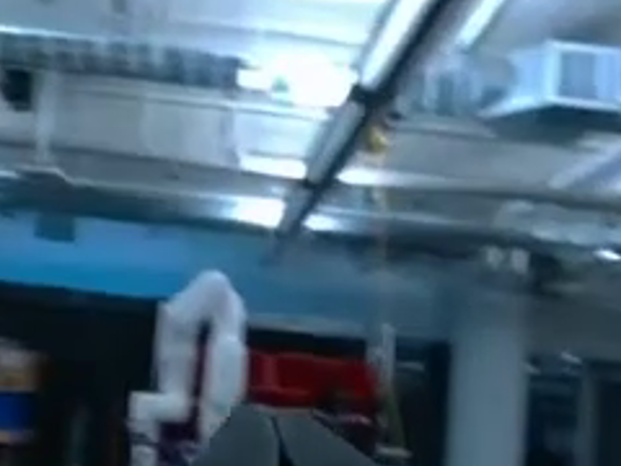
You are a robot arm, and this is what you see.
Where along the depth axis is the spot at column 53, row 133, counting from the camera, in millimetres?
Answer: 4441
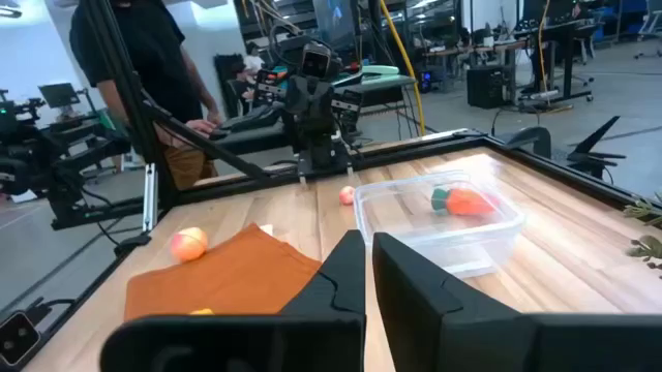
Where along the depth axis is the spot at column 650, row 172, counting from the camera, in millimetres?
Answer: 2123
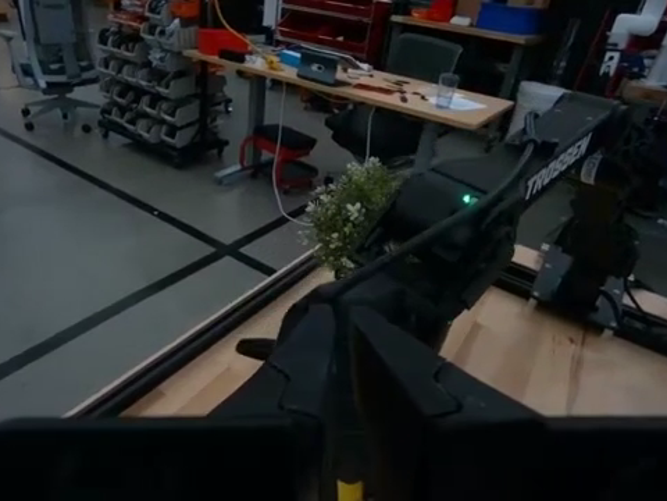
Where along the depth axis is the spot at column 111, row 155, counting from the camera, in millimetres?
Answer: 3332
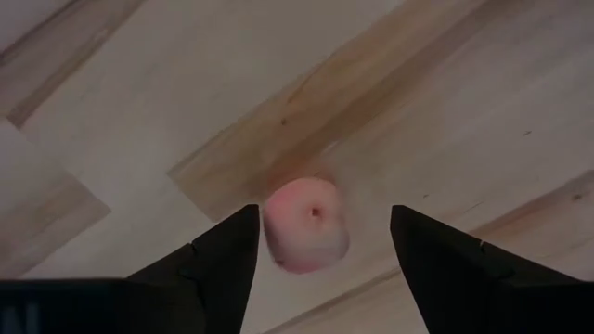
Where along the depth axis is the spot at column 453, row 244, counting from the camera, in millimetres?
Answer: 73
